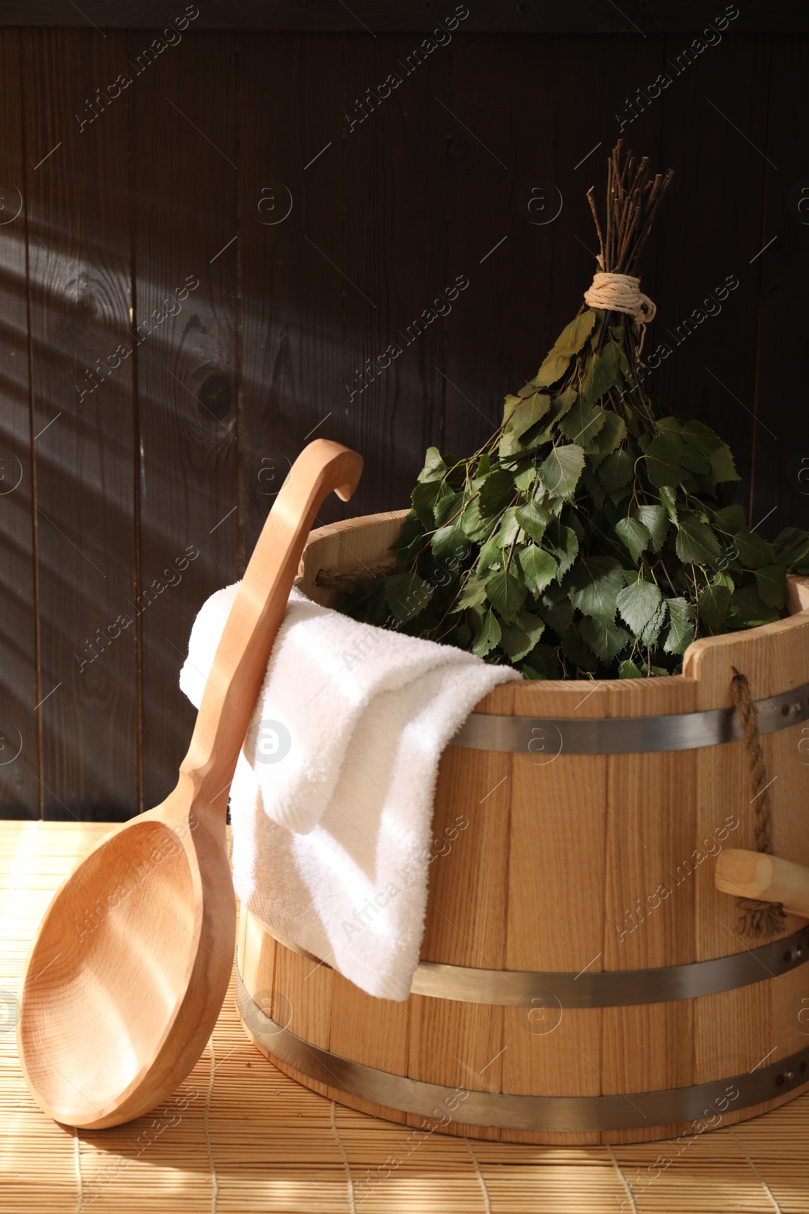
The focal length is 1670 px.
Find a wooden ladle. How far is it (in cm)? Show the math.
Position in the image: (163, 875)
Endpoints: (71, 1123), (327, 443)
Span in the image = √((327 − 71)² + (1123 − 443)²) = 727 px
True span ≈ 39.0 cm
Distance from the camera = focal length × true span ÷ span in the image = 1670 × 39.0 ÷ 727 = 89.6 cm
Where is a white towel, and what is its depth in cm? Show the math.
Position in the image: (344, 781)
Endpoints: (336, 613), (362, 988)
Span in the image = √((362 − 336)² + (988 − 613)²) = 376 px
True span ≈ 19.0 cm
Distance from the camera = focal length × true span ÷ span in the image = 1670 × 19.0 ÷ 376 = 84.4 cm
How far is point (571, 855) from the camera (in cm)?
84.2
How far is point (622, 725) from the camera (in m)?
0.833
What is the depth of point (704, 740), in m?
0.847
